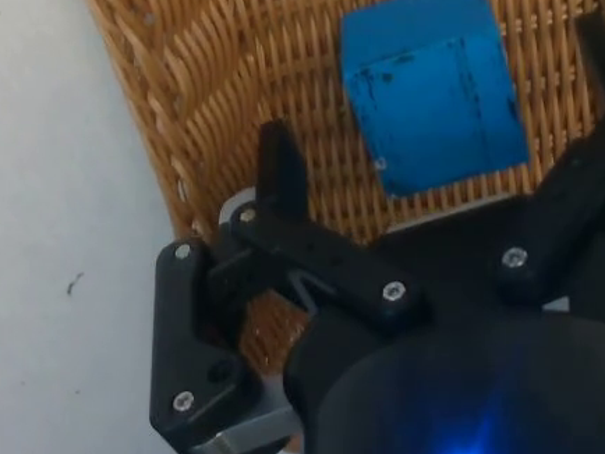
The range from the camera to the spot at (130, 311) is 15.8 inches.
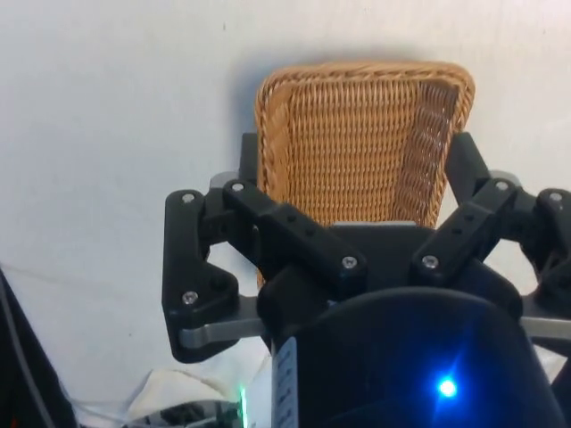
The range from the camera to the spot at (142, 134) is 21.6 inches.
